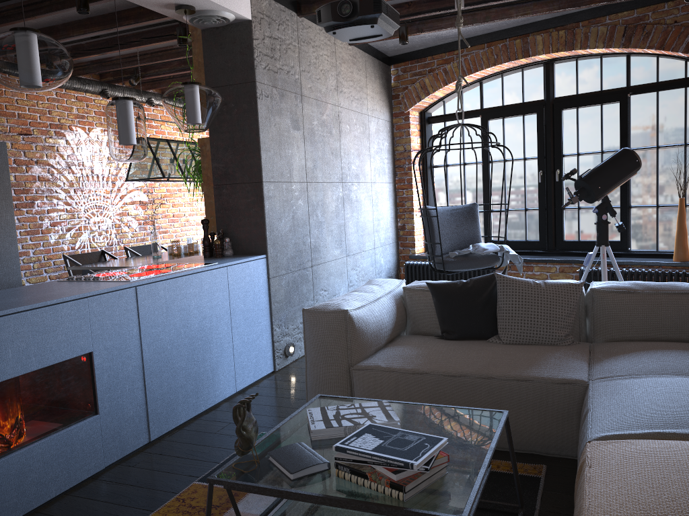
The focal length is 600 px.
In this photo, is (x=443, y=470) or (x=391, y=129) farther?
(x=391, y=129)

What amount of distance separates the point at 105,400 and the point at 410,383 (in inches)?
56.6

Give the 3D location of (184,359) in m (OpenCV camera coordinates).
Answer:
(-0.89, 0.54, 3.31)

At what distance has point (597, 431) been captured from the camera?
2031 millimetres

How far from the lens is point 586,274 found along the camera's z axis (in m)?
4.76

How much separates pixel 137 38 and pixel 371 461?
186 inches

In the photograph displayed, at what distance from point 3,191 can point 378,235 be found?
11.2 ft

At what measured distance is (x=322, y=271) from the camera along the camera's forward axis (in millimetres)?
4953

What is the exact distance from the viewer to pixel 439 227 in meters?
4.81

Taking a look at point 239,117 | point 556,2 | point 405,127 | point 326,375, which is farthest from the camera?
point 405,127

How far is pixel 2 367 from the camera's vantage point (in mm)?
2298

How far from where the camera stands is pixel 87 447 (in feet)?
8.77

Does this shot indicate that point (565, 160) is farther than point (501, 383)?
Yes

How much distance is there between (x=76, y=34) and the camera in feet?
15.7

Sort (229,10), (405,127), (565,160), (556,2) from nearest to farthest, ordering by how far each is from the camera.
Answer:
(229,10) → (556,2) → (405,127) → (565,160)

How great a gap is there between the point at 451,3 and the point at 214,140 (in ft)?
7.00

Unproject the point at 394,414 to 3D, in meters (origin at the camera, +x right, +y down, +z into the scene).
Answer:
(0.18, 0.53, 2.09)

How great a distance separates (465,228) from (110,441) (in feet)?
10.4

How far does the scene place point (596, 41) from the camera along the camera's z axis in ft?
17.1

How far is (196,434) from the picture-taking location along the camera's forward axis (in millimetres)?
3160

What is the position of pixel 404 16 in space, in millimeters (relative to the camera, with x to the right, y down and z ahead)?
(482, -1966, 4773)

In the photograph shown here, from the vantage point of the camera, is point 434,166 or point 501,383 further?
point 434,166

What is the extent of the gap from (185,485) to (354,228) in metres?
3.37
